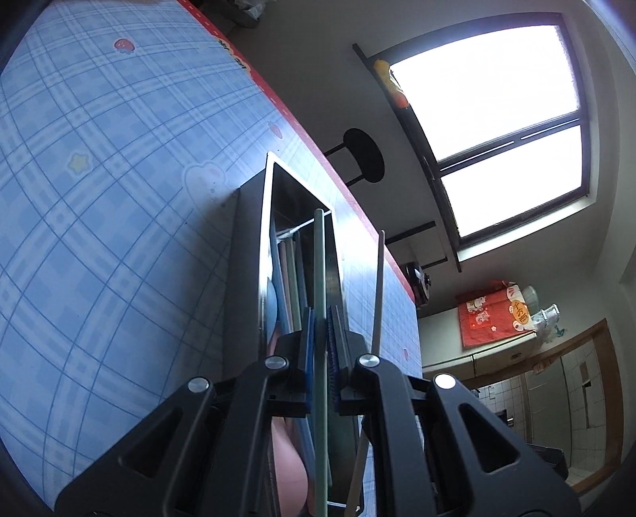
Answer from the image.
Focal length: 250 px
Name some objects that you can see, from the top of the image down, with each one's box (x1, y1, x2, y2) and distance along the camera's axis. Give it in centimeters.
1. black stool: [324, 128, 385, 187], 92.5 cm
2. red cloth: [458, 285, 533, 348], 136.2 cm
3. white cabinet: [418, 308, 539, 380], 151.3 cm

